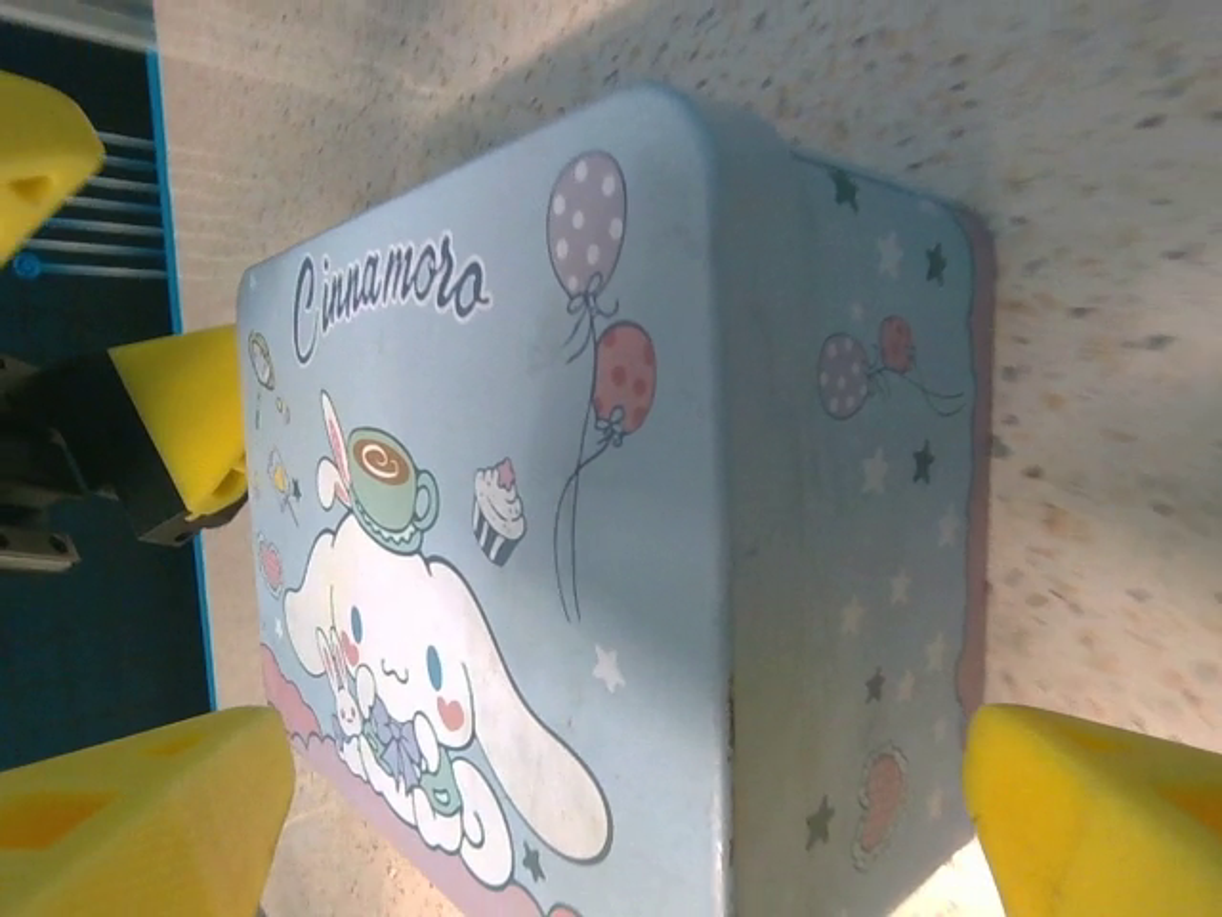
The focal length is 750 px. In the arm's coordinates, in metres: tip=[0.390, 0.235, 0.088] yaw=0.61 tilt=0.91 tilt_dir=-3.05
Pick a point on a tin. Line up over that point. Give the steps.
Tin: pixel (629, 535)
Spot straight below the gripper: (624, 744)
Gap right in the image ≈ 0.003 m
Gap up in the image ≈ 0.026 m
Image right, in the arm's axes = (cos(yaw), sin(yaw)) = (cos(0.61), sin(0.61)) = (0.820, 0.573)
Image up, in the arm's axes = (-sin(yaw), cos(yaw)) = (-0.573, 0.820)
Move = gap right × image right + gap up × image up = 0.003 × (0.820, 0.573) + 0.026 × (-0.573, 0.820) = (-0.012, 0.023) m
Goal = tip + move = (0.390, 0.235) + (-0.012, 0.023) = (0.378, 0.258) m
Length of the move = √((-0.012)² + 0.023²) = 0.026 m
Already lined up (within 0.02 m)? 0.026 ≥ 0.02, so no
